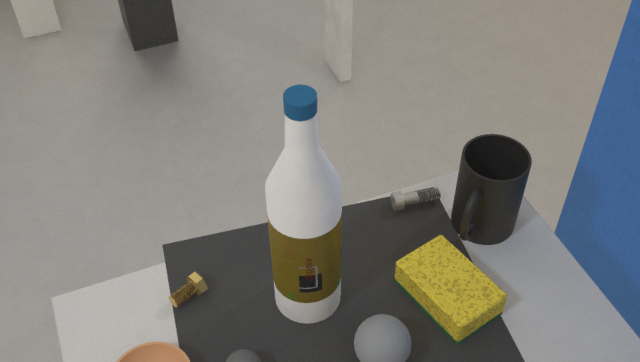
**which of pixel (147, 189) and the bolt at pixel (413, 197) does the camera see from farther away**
Pixel (147, 189).

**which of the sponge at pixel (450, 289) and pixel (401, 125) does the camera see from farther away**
Pixel (401, 125).

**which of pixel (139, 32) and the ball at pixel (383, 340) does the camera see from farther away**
Pixel (139, 32).

